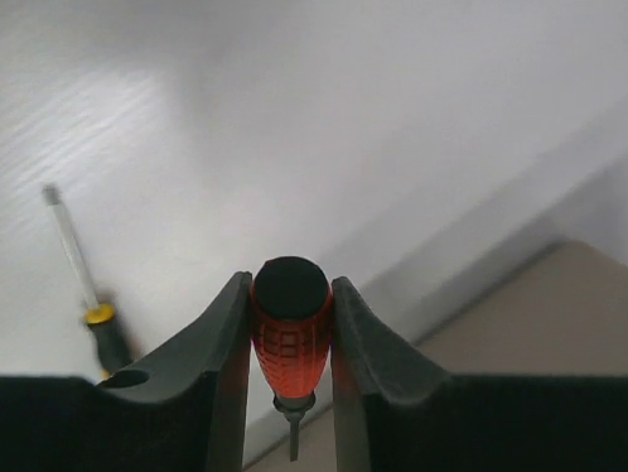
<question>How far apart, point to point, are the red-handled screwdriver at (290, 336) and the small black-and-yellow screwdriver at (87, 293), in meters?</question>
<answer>approximately 0.177 m</answer>
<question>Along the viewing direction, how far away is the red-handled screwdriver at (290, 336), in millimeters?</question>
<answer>approximately 124 mm</answer>
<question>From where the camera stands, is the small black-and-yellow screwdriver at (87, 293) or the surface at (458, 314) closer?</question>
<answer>the small black-and-yellow screwdriver at (87, 293)</answer>
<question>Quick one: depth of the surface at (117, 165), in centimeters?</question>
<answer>approximately 22.6 cm</answer>
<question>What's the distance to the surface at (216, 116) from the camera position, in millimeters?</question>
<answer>approximately 230 mm</answer>
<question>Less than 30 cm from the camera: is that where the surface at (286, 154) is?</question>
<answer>yes</answer>
